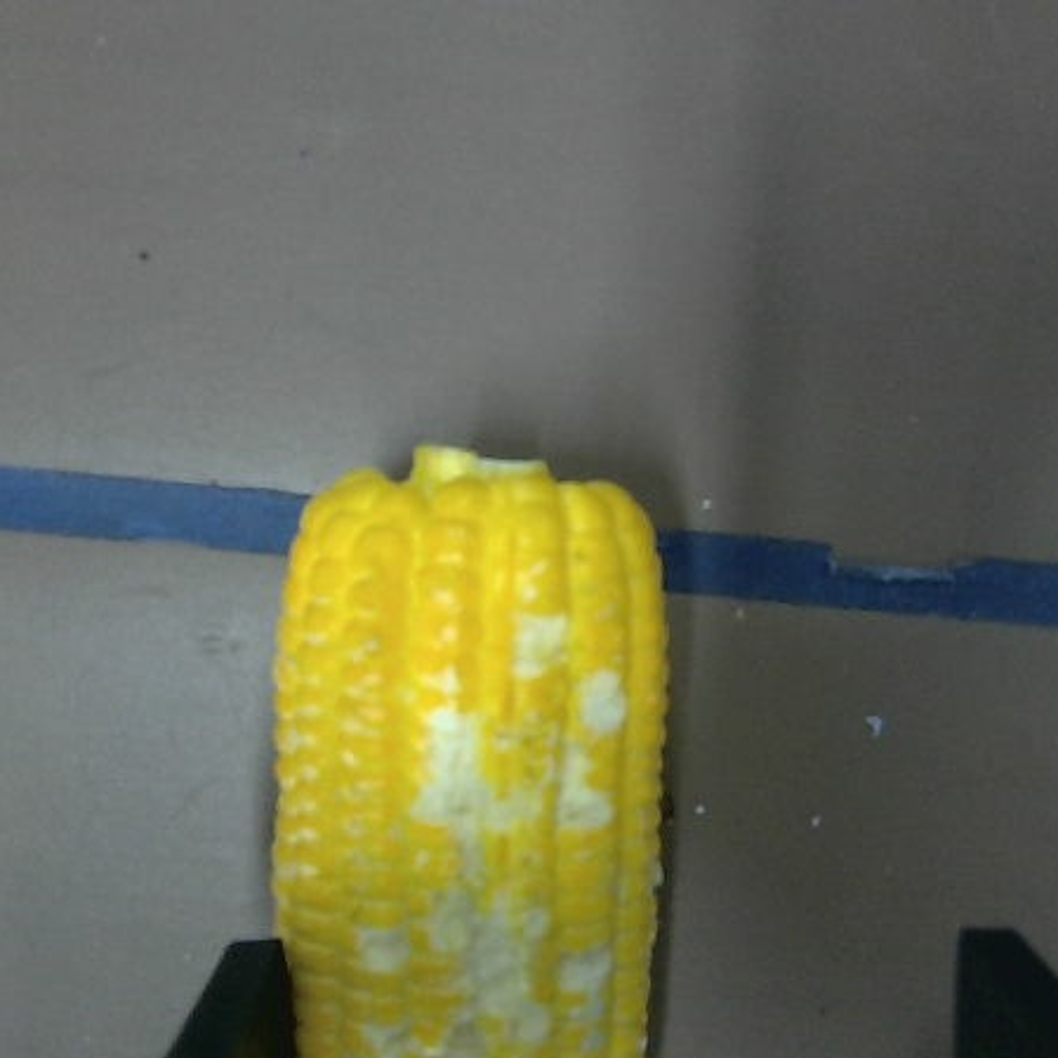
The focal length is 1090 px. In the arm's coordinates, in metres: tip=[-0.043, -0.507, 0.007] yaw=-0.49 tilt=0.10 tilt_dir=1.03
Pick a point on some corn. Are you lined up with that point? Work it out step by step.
Corn: at (472, 642)
Where the gripper would land: (614, 961)
Offset right in the picture ≈ -0.018 m
Offset up in the picture ≈ 0.049 m
Picture right, in the arm's axes = (cos(yaw), sin(yaw)) = (cos(-0.49), sin(-0.49)) = (0.882, -0.471)
Picture up, in the arm's axes = (-sin(yaw), cos(yaw)) = (0.471, 0.882)
Move = offset right · picture right + offset up · picture up = -0.018 · (0.882, -0.471) + 0.049 · (0.471, 0.882) = (0.007, 0.052) m
Target = tip + move = (-0.043, -0.507) + (0.007, 0.052) = (-0.036, -0.455) m
Distance to move = √(0.007² + 0.052²) = 0.052 m
Lined up (within 0.02 m)? 0.052 ≥ 0.02, so no
